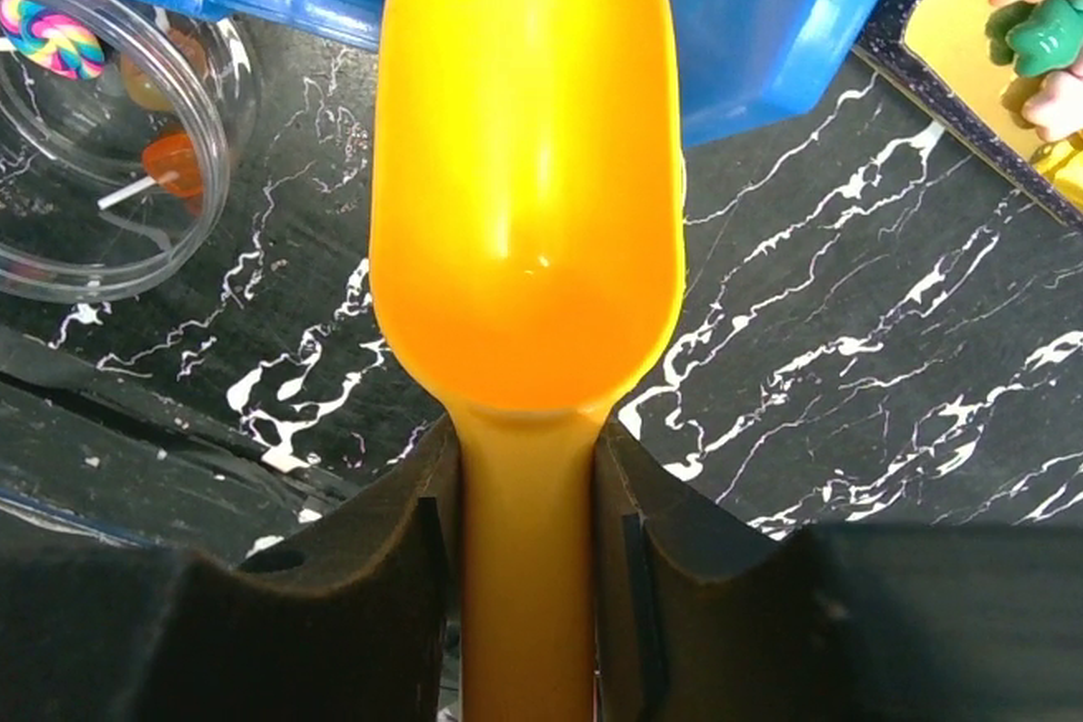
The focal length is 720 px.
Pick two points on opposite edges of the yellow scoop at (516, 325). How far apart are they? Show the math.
Actual size ≈ 5.2 cm
Edges: (382, 325), (672, 325)
Size in the image = 672 - 382 = 290 px
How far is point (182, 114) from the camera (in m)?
0.170
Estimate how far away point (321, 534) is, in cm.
8.4
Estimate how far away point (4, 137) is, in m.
0.223
